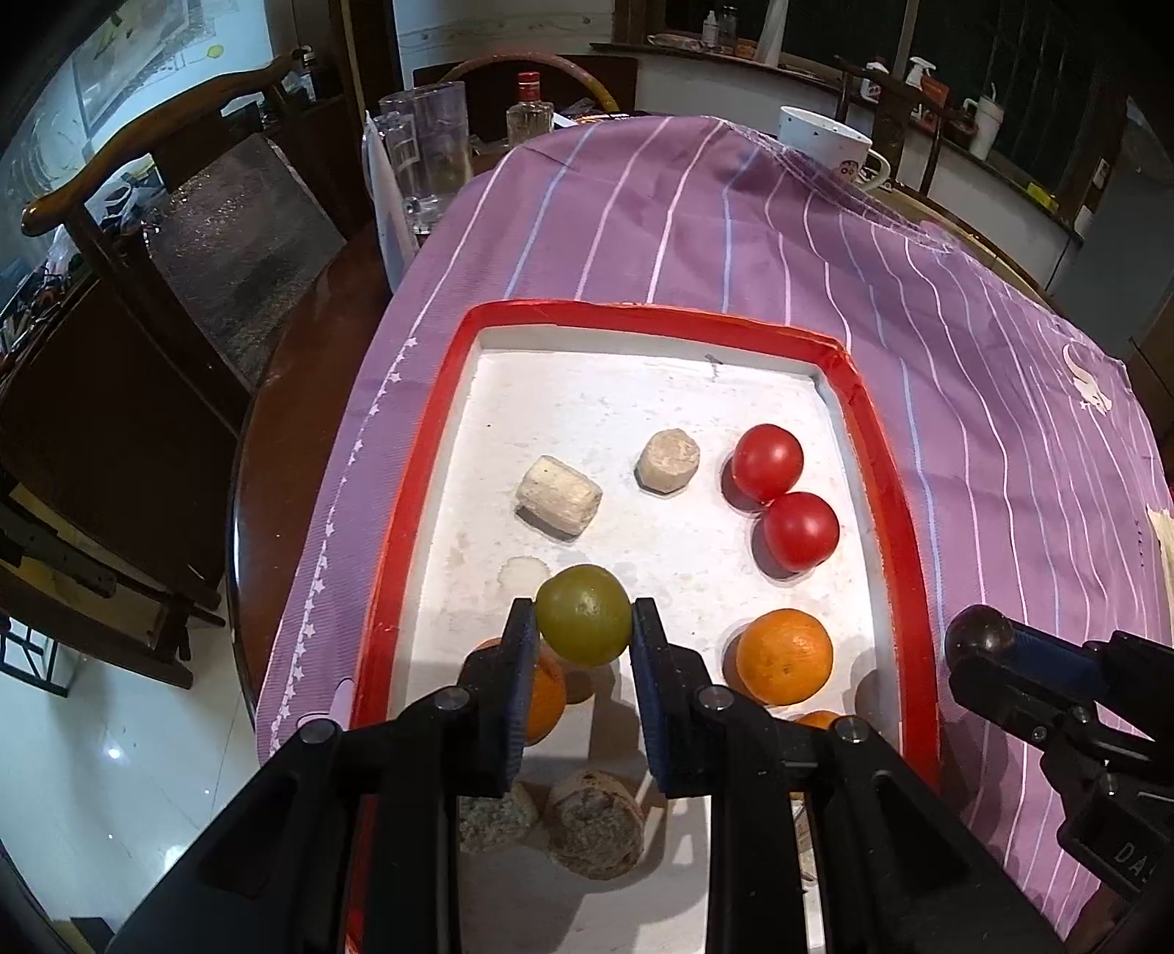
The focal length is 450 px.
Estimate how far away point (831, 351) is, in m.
0.205
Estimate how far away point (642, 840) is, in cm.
10.4
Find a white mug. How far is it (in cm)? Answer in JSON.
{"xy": [833, 144], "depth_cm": 27.9}
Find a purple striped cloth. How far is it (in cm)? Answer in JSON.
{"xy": [580, 216], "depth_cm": 25.2}
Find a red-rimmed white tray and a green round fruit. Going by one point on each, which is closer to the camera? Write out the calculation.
Red-rimmed white tray: at (577, 382), depth ~ 22.0 cm
Green round fruit: at (580, 607), depth ~ 10.8 cm
Depths: 10.8 < 22.0
Closer: green round fruit
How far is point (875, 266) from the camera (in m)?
0.305
